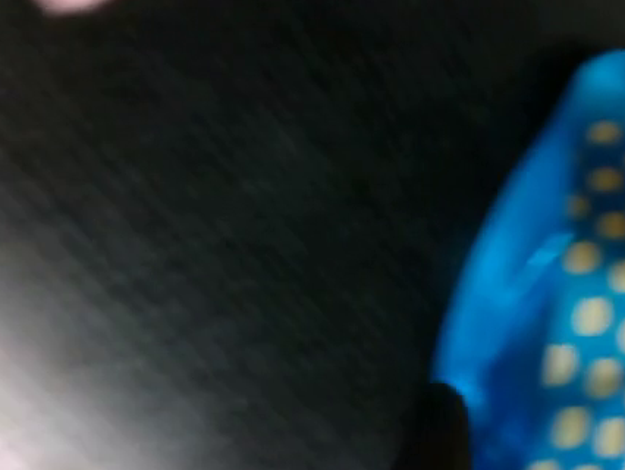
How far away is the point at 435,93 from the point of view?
187mm

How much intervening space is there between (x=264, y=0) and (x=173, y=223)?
0.049 meters

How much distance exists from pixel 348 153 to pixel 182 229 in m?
0.038

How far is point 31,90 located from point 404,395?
106 millimetres

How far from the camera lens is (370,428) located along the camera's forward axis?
0.694 ft

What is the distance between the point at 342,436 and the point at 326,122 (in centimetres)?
7.5

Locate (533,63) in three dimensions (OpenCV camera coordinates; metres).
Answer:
(0.047, -0.037, 0.187)

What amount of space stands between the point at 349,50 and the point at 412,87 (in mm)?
16

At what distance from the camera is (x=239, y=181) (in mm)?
187

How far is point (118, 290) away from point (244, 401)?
0.039 metres

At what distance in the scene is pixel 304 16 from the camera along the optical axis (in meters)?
0.178

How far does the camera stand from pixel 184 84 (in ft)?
0.587

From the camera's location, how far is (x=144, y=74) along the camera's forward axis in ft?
0.580

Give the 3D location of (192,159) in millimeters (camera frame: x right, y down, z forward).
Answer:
(-24, -16, 184)

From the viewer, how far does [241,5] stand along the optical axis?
175 millimetres

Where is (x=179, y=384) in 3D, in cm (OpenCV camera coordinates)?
(-2.9, 3.3, 20.0)

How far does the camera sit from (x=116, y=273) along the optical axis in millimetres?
189

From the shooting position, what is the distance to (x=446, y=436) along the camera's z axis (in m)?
0.097
